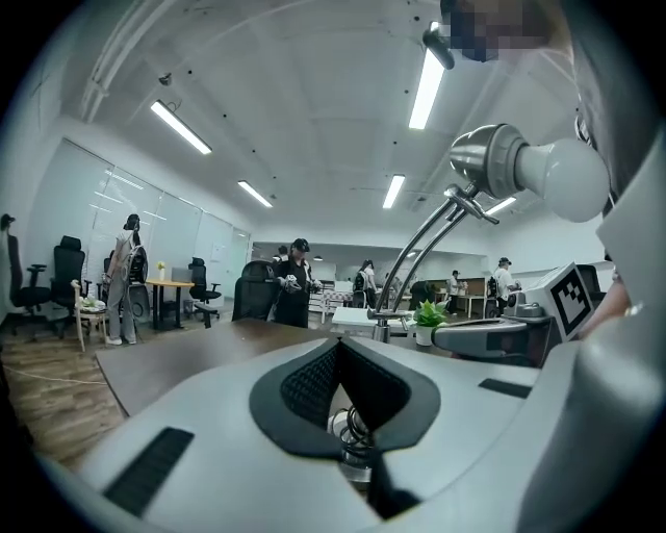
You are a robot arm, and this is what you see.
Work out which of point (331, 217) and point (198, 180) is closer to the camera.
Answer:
point (198, 180)
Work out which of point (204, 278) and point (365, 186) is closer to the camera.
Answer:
point (204, 278)
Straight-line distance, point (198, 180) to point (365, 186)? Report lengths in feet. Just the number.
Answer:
13
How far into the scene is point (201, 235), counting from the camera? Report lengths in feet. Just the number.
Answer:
9
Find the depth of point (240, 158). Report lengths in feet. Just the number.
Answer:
9
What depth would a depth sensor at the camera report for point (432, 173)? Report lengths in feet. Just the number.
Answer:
9
